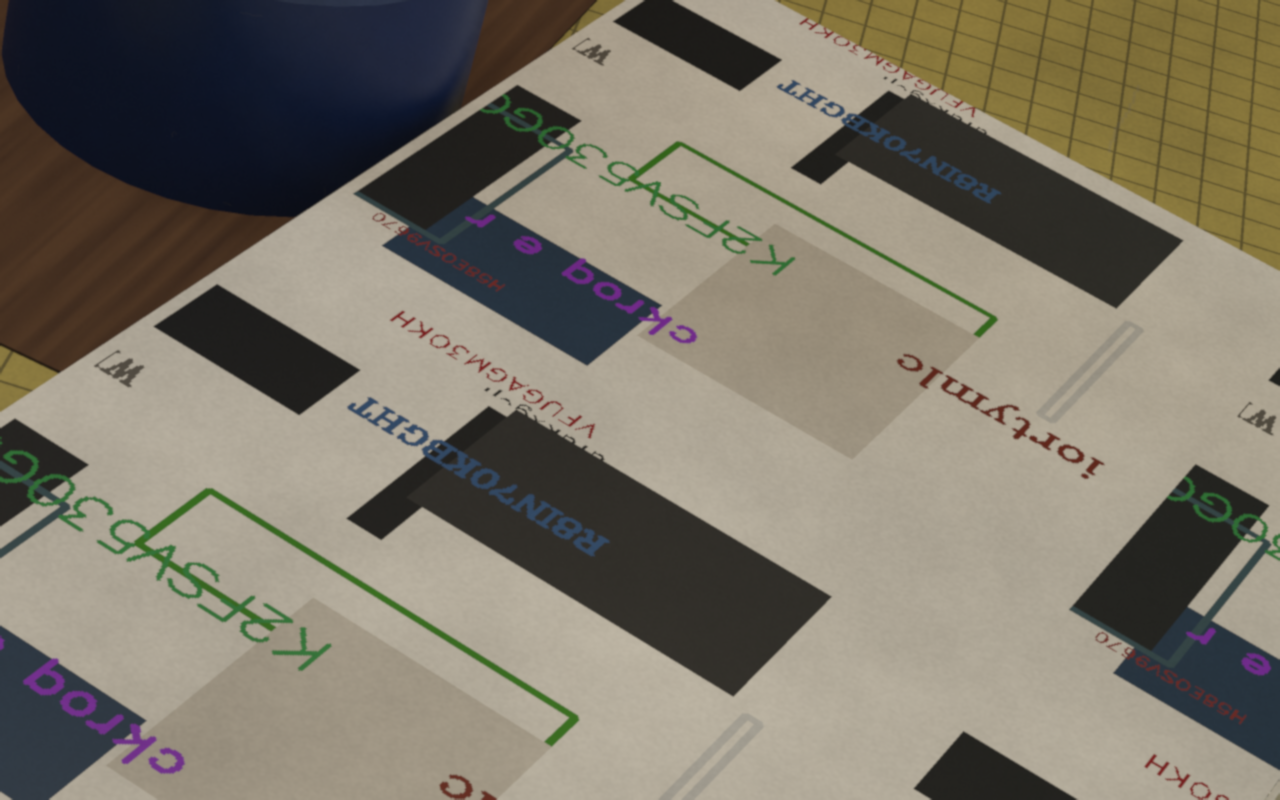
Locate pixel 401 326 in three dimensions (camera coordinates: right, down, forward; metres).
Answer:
(-0.035, -0.011, 0.486)

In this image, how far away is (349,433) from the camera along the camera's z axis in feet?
1.52

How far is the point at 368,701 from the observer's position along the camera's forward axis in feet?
1.39

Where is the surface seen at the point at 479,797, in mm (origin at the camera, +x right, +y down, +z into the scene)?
(-20, 49, 415)

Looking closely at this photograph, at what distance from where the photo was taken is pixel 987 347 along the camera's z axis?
51.8 cm

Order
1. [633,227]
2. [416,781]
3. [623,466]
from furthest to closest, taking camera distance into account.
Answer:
[633,227]
[623,466]
[416,781]

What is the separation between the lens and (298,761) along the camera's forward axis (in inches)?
16.22

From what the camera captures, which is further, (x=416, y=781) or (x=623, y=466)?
(x=623, y=466)

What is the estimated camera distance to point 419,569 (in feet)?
1.46

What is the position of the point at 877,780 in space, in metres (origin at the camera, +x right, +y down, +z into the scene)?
(0.031, 0.050, 0.435)

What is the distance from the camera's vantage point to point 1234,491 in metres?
0.50

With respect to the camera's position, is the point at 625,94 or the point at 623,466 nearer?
the point at 623,466

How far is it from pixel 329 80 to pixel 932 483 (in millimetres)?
112

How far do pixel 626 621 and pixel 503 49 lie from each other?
0.16m

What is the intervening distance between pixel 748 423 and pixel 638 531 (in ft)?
0.11

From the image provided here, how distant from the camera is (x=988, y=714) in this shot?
45.1 cm

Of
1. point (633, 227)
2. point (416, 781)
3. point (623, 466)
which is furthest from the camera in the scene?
point (633, 227)

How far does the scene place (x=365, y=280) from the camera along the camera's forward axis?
49.2cm

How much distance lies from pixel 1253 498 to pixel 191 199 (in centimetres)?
17.1

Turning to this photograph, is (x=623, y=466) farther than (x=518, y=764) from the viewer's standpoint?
Yes

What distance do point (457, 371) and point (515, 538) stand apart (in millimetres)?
36

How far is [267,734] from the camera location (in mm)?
414
